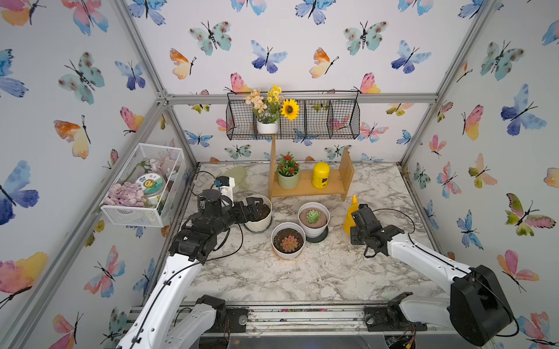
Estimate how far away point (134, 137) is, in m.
0.77
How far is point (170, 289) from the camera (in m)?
0.43
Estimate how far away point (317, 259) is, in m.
0.89
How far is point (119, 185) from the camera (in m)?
0.62
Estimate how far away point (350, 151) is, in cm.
121.7
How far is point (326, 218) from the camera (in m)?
0.92
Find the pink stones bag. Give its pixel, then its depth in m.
(126, 193), 0.606 m
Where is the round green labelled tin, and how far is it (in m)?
(150, 183), 0.667 m
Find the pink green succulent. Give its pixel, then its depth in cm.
(288, 243), 82.4 cm
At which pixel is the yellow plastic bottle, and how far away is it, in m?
(321, 170), 0.959 m
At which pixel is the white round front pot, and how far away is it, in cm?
(288, 238), 83.4 cm
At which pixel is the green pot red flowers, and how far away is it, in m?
(288, 169), 0.938 m
